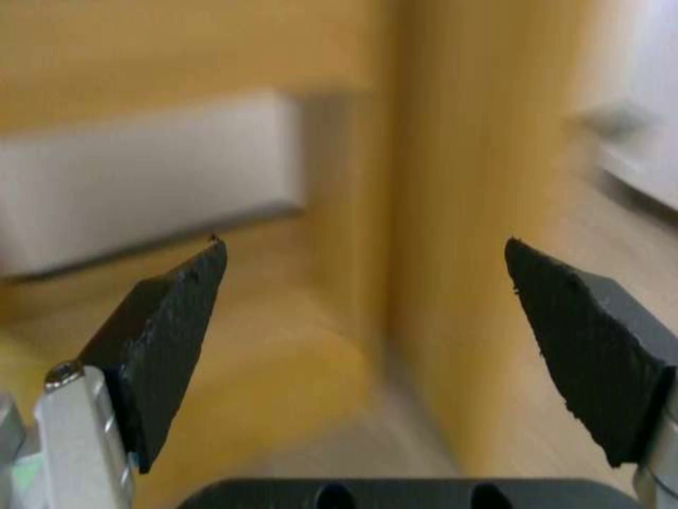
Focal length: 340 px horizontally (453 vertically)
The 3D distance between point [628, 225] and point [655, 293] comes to 19.8 centimeters.
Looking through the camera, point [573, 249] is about 77.1 centimeters away.
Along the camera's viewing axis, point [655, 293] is 67.9 centimeters out.
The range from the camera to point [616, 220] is 84.1 centimeters.
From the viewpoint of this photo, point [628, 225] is 82.7 centimeters away.
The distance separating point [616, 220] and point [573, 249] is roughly 17.8 centimeters.
